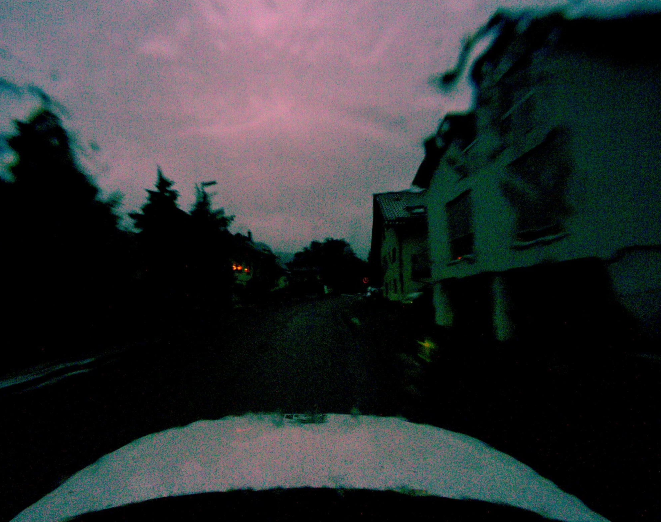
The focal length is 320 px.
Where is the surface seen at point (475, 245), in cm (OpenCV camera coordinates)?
(467, -43, 1127)

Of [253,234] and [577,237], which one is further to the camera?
[253,234]

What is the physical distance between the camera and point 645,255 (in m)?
6.31

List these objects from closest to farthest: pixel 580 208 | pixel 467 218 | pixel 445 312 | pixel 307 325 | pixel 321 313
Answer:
1. pixel 580 208
2. pixel 467 218
3. pixel 445 312
4. pixel 307 325
5. pixel 321 313

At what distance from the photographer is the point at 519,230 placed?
31.0 feet

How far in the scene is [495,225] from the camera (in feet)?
33.7

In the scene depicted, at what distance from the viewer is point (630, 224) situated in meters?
6.51

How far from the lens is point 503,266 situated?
989 cm

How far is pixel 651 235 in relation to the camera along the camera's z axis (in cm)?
617

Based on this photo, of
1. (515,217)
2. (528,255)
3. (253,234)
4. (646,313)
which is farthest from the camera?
(253,234)

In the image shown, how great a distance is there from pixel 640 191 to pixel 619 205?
1.29ft

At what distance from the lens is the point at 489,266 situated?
34.4ft

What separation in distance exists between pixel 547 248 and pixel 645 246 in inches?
82.9

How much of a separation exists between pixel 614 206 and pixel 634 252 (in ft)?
3.04

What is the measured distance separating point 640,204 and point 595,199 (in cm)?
87

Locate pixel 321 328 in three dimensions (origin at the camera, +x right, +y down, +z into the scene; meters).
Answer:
(-0.44, 2.88, 13.76)

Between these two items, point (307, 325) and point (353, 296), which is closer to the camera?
point (307, 325)

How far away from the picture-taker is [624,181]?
665 cm

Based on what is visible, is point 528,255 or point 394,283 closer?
point 528,255

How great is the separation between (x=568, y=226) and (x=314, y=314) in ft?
50.4

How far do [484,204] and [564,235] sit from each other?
329cm

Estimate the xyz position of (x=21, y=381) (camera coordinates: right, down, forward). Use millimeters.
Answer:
(-5352, 2048, 4923)

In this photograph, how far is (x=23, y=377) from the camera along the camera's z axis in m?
5.07
